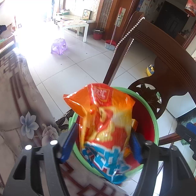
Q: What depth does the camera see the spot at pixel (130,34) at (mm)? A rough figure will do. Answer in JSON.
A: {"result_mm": 226}
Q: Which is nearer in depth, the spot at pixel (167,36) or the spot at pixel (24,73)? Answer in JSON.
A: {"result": "spot at pixel (167,36)"}
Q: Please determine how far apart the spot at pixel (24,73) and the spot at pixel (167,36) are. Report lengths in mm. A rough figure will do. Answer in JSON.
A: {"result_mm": 463}
